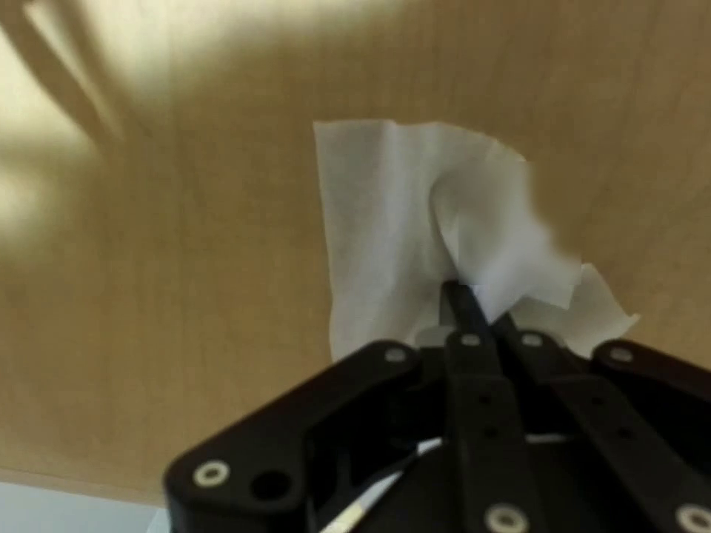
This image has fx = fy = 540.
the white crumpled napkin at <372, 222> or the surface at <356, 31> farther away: The white crumpled napkin at <372, 222>.
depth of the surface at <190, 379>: 214 millimeters.
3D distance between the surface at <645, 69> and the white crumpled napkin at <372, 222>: 83 millimeters.
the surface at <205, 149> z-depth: 165 millimeters.
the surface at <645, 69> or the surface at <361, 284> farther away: The surface at <361, 284>.
